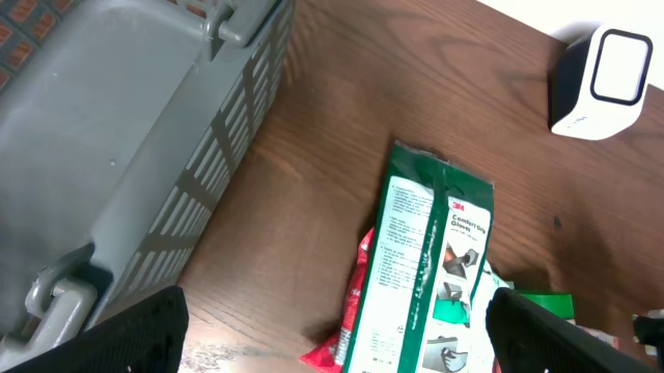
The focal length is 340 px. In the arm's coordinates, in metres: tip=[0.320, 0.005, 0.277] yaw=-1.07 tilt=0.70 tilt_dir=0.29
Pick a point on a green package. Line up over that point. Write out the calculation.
Green package: at (409, 337)
Where the gripper would land: (286, 275)
Gap right in the picture ~ 0.121 m
Gap up in the picture ~ -0.057 m
Picture right, in the arm's axes = (cos(yaw), sin(yaw)) = (cos(-1.07), sin(-1.07)) = (0.480, -0.877)
Picture up, in the arm's axes = (-sin(yaw), cos(yaw)) = (0.877, 0.480)
Move = gap right * picture right + gap up * picture up = 0.121 * (0.480, -0.877) + (-0.057) * (0.877, 0.480) = (0.008, -0.133) m
Goal = tip + move = (0.320, 0.005) + (0.008, -0.133) = (0.328, -0.128) m
Length of the move = sqrt(0.008**2 + (-0.133)**2) = 0.133 m
Lined up to begin with (within 0.02 m)? 0.133 >= 0.02, so no
